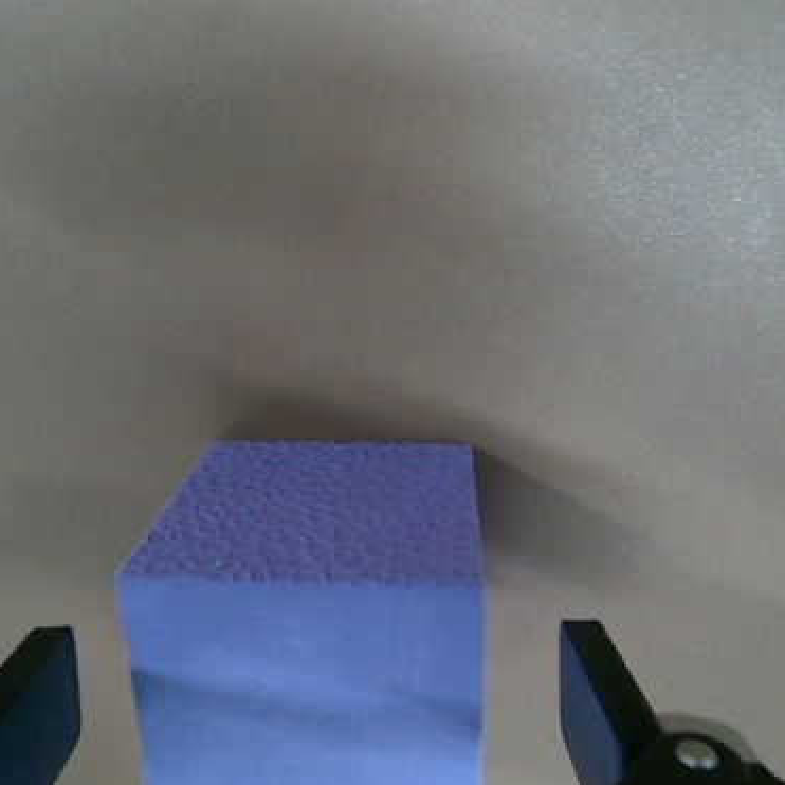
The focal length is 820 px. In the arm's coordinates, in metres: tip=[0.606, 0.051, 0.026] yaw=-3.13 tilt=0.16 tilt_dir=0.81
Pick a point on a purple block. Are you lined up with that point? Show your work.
Purple block: at (307, 642)
Spot straight below the gripper: (319, 637)
Error right in the image ≈ 0.003 m
Error up in the image ≈ 0.017 m
Image right, in the arm's axes = (cos(yaw), sin(yaw)) = (cos(-3.13), sin(-3.13)) = (-1.000, -0.012)
Image up, in the arm's axes = (-sin(yaw), cos(yaw)) = (0.012, -1.000)
Move = error right * image right + error up * image up = 0.003 * (-1.000, -0.012) + 0.017 * (0.012, -1.000) = (-0.003, -0.017) m
Goal = tip + move = (0.606, 0.051) + (-0.003, -0.017) = (0.603, 0.034) m
Distance to move = sqrt((-0.003)^2 + (-0.017)^2) = 0.017 m
Lined up (within 0.02 m)? 0.017 < 0.02, so yes
